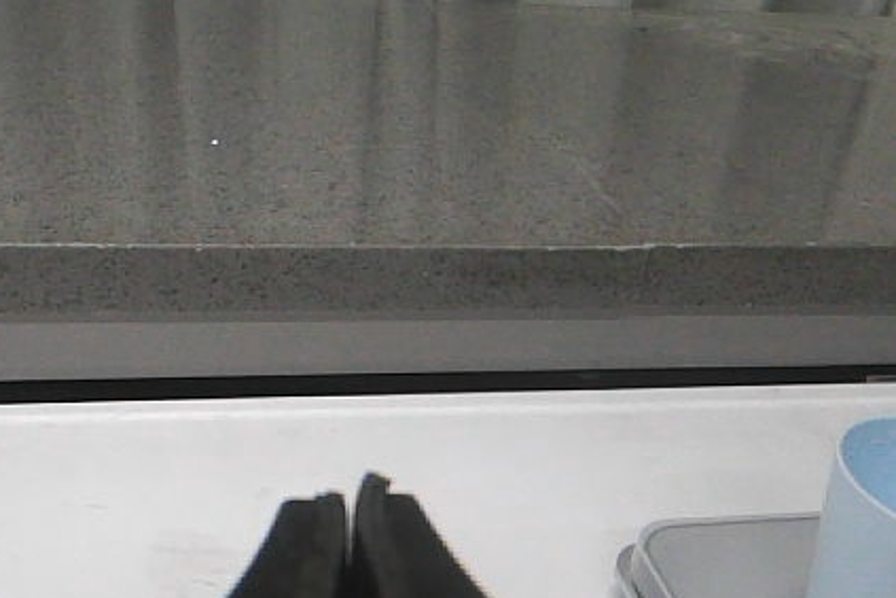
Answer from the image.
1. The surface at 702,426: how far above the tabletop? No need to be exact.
0 centimeters.
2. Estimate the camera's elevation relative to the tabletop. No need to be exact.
33 centimeters.
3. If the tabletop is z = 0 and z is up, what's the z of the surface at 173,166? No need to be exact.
9 centimeters.
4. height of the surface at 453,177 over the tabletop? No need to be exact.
9 centimeters.
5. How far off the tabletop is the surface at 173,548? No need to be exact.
0 centimeters.
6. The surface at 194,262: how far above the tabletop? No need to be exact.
9 centimeters.
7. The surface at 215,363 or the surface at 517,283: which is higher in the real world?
The surface at 517,283.
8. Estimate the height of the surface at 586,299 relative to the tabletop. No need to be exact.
6 centimeters.
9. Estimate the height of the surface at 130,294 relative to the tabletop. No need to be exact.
7 centimeters.
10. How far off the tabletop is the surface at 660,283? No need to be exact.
7 centimeters.
